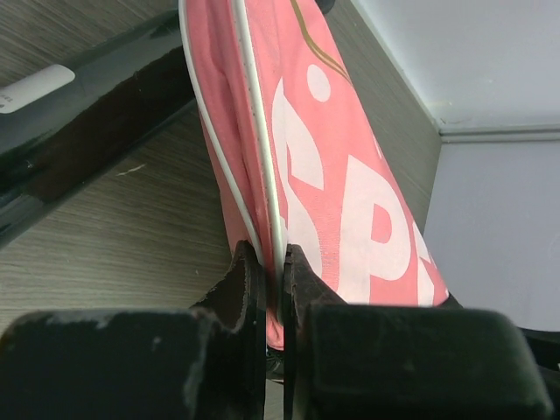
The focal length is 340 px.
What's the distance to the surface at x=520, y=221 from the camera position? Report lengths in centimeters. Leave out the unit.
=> 69.5
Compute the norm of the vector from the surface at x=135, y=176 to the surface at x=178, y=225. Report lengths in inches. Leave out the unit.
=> 2.3
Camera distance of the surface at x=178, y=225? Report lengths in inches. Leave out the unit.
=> 12.1
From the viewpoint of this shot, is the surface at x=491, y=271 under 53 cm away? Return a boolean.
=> false
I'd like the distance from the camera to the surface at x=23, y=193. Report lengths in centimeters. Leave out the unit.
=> 17.3
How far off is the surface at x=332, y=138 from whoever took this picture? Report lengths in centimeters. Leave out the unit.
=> 21.1
